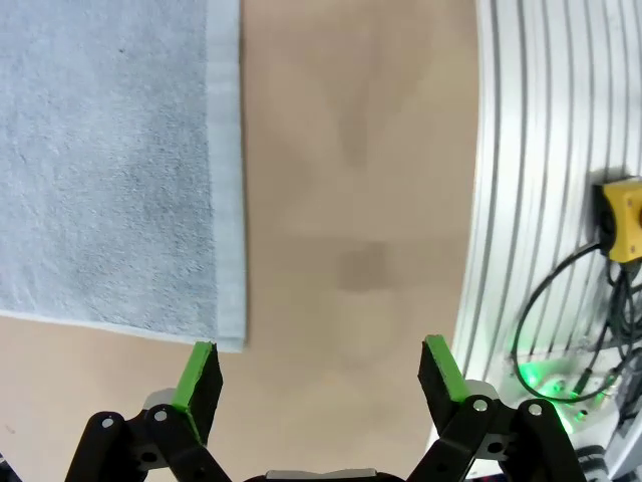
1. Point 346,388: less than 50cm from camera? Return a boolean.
true
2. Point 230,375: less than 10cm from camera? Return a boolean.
false
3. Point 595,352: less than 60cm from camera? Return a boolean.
true
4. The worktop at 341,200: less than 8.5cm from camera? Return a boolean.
false
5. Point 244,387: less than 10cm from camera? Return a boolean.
false
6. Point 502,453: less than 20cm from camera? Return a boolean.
true
